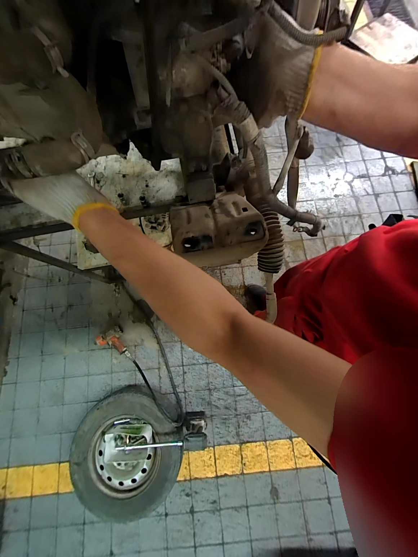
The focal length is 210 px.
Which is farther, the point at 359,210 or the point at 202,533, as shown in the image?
the point at 359,210

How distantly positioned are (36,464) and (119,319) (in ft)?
3.20

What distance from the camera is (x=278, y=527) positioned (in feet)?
3.95

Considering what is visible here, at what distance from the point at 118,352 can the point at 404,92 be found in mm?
1524

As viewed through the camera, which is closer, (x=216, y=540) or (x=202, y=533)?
(x=202, y=533)

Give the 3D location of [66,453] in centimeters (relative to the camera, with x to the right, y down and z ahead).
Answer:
(-85.8, 104.9, 123.3)

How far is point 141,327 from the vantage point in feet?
4.70

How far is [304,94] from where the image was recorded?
246mm

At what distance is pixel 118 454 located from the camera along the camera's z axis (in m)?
1.06

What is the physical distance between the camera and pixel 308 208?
1.59 meters

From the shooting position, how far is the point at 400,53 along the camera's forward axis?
1372 millimetres

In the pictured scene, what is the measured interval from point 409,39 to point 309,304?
2189 mm

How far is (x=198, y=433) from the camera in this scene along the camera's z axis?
1121mm

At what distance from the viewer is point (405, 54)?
4.485 feet

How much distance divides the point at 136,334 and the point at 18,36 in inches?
55.65

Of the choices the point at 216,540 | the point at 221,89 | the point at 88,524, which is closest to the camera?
the point at 221,89

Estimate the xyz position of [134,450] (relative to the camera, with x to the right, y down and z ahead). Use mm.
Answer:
(-381, 882, 1052)

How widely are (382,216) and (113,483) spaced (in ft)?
8.08

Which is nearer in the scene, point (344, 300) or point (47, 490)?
point (344, 300)

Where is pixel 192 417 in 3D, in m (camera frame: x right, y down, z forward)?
(-0.101, 0.854, 1.262)

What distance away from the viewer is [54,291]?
1.46m

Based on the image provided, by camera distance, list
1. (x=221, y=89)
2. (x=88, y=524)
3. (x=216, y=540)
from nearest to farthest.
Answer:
(x=221, y=89), (x=88, y=524), (x=216, y=540)

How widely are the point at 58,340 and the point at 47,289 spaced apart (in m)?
0.38
